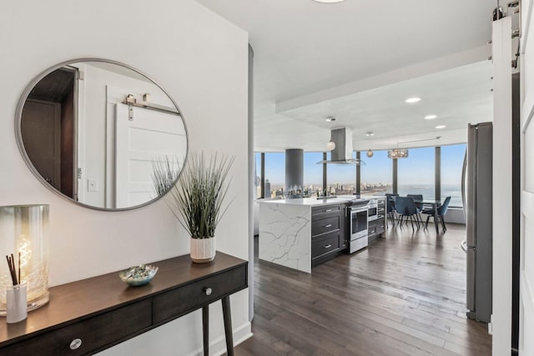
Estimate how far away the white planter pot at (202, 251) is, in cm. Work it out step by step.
Edges: (203, 238), (203, 263)
Physical size ≈ 15.0 cm
Size in pixels = 263 − 238 = 25 px
Focal length ≈ 240 px
Depth = focal length × physical size / size in pixels = 240 × 15.0 / 25 = 144.0 cm
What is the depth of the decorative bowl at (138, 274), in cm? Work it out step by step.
Edges: (119, 277), (158, 269)
Physical size ≈ 18.8 cm
Size in pixels = √((158 − 119)² + (277 − 269)²) = 40 px
Depth = focal length × physical size / size in pixels = 240 × 18.8 / 40 = 112.8 cm
